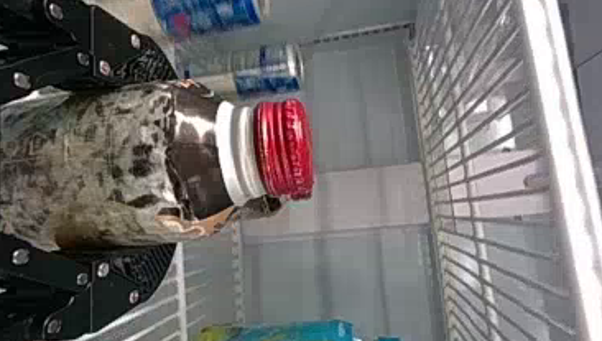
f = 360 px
| pixel (224,190) camera depth | 13.3 cm |
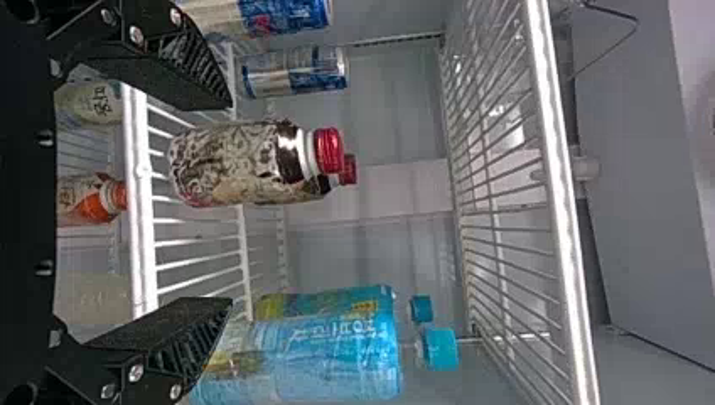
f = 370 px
| pixel (370,161) camera depth | 59.6 cm |
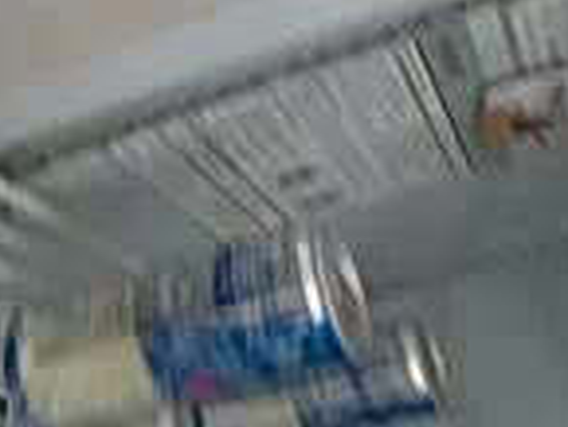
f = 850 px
| pixel (95,401) camera depth | 30.7 cm |
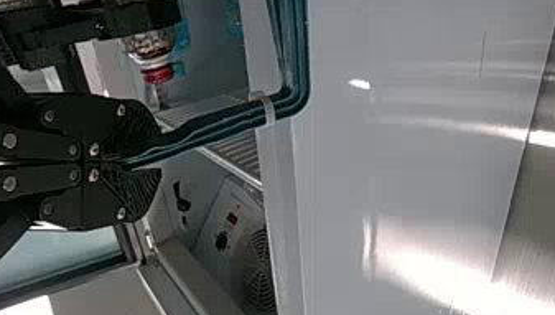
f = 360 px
| pixel (430,111) camera depth | 34.0 cm |
